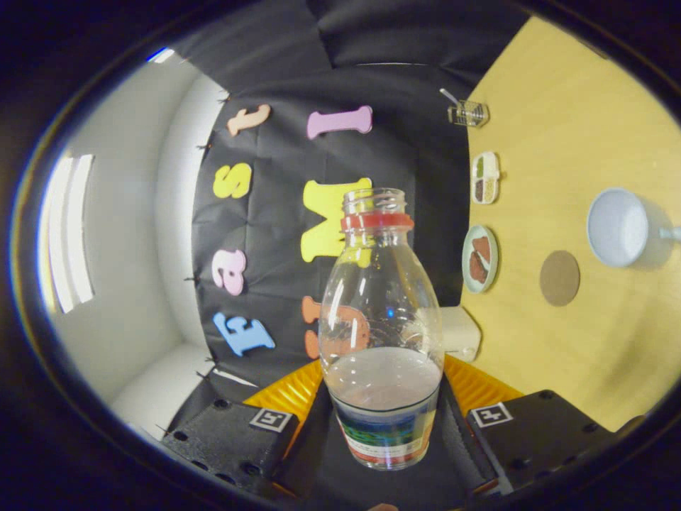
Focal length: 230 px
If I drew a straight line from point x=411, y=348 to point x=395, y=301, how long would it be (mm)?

23 mm

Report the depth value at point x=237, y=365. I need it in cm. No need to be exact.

114 cm

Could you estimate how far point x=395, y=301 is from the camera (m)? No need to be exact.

0.09 m

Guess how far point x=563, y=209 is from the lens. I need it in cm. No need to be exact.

22 cm

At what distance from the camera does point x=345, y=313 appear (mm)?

89 mm

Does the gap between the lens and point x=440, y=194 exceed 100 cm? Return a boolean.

false

